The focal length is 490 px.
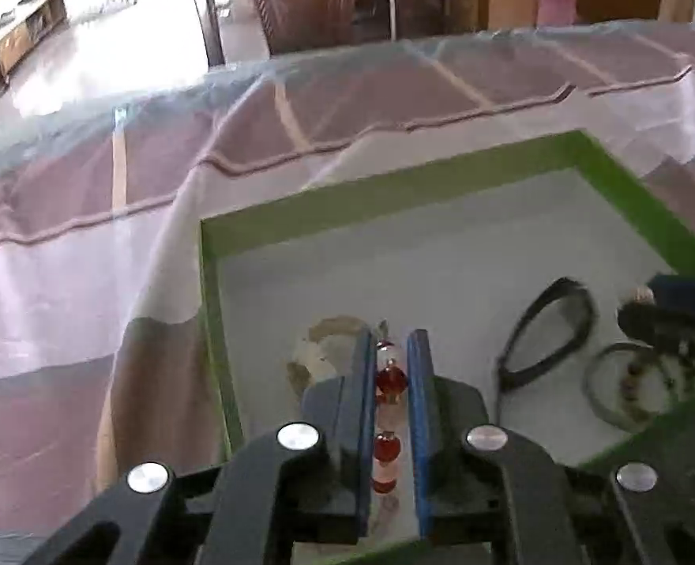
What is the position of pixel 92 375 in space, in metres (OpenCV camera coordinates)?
(-0.173, 0.067, 0.294)

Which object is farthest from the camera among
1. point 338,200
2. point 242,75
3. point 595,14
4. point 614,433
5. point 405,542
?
point 595,14

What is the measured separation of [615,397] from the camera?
24.8cm

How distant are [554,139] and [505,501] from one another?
0.303 m

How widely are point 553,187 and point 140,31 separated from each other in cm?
361.4

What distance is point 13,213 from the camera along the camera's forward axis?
41.6cm

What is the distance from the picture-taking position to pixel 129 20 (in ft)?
10.740

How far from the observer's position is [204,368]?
292mm

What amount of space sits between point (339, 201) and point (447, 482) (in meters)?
0.236

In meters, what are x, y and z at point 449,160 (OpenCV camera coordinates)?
(0.065, -0.078, 0.299)

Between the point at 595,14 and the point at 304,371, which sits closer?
the point at 304,371

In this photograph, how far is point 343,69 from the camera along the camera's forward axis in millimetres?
547

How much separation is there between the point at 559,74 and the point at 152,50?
2.944 m

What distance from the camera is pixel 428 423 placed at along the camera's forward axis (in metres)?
0.087

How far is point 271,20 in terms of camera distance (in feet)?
2.674

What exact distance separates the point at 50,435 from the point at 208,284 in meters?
0.157

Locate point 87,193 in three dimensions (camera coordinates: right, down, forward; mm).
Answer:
(-260, -80, 428)

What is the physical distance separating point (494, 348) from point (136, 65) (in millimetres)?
2994

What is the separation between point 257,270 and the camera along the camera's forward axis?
0.312 m

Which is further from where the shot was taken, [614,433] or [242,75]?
[242,75]

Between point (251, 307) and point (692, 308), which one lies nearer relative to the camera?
point (692, 308)

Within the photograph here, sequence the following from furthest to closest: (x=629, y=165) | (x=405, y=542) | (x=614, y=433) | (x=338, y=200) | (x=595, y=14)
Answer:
(x=595, y=14) → (x=629, y=165) → (x=338, y=200) → (x=614, y=433) → (x=405, y=542)

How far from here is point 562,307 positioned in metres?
0.292
